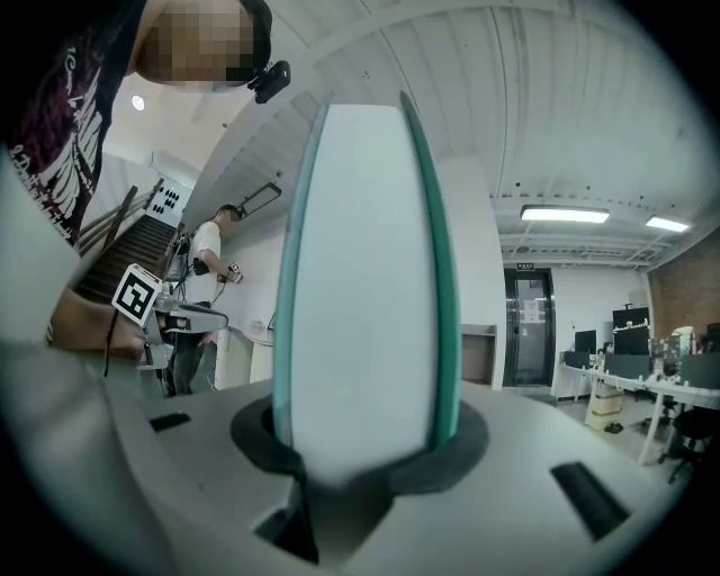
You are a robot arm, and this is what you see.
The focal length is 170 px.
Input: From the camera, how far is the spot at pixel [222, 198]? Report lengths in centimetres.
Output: 216.3 cm
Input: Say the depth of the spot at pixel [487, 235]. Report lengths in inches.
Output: 39.5 in
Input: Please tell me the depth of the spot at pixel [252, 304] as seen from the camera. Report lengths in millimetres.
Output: 2190 mm
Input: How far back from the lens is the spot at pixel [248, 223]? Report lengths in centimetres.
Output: 291.9 cm
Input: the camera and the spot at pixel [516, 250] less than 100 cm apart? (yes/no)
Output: no
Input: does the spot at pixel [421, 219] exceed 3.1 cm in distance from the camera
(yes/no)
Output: yes
